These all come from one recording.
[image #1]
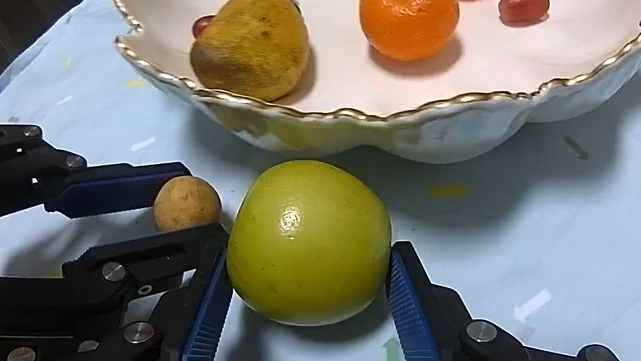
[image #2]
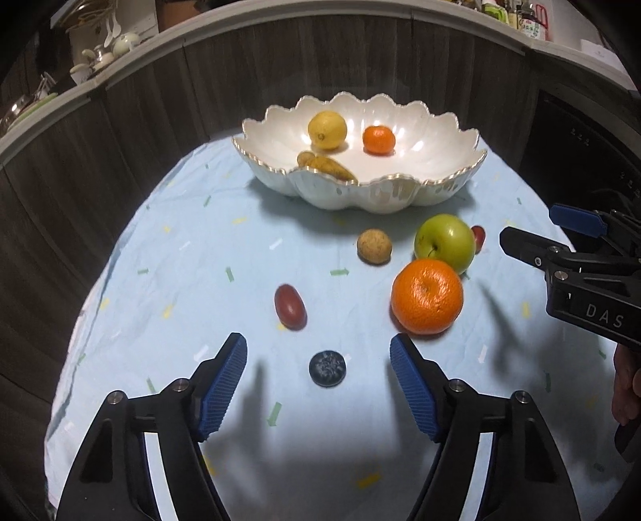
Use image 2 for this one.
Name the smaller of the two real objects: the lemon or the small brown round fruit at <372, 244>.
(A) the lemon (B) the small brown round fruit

B

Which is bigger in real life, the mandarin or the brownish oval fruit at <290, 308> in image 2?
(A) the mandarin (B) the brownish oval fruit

A

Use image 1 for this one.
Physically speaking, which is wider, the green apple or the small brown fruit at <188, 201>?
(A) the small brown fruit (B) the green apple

B

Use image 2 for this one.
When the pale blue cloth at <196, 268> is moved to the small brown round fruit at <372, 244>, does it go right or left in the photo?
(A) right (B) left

A

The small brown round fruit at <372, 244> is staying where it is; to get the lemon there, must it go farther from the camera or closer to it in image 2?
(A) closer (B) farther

A

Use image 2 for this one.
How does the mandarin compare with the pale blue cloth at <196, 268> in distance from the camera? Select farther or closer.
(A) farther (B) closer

B

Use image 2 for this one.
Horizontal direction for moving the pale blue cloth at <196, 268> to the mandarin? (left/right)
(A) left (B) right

B

